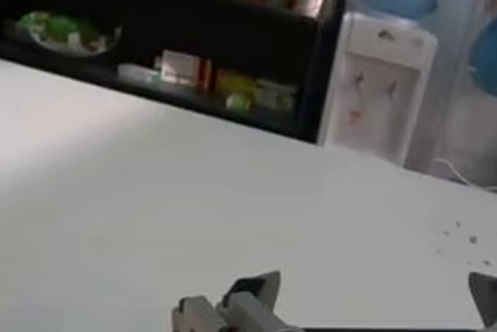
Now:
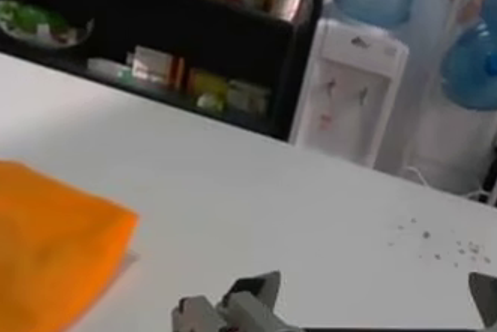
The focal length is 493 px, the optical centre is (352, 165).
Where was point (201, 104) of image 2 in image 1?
[230, 104]
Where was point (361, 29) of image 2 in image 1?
[387, 21]
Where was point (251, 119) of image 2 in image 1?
[279, 117]
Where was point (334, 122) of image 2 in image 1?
[363, 117]
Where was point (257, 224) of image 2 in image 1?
[299, 237]
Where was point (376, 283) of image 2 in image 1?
[425, 296]
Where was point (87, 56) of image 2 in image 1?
[117, 61]
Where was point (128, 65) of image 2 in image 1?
[156, 69]
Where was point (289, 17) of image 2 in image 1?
[313, 13]
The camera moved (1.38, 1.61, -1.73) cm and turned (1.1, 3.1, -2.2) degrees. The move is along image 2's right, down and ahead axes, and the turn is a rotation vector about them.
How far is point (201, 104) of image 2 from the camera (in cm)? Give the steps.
Same point in image 1: (230, 104)
Lens distortion: small
Without the rotation = (230, 104) rotated by (-1.1, -3.1, 2.2) degrees = (204, 108)
Disparity in y = 108 - 104 = 4 px, too small to triangulate
Estimated depth ≈ 175.6 cm
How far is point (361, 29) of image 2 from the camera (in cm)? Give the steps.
Same point in image 1: (387, 21)
Lens distortion: small
Without the rotation = (387, 21) rotated by (-1.1, -3.1, 2.2) degrees = (365, 33)
Disparity in x = 365 - 361 = 4 px, too small to triangulate
Estimated depth ≈ 156.2 cm
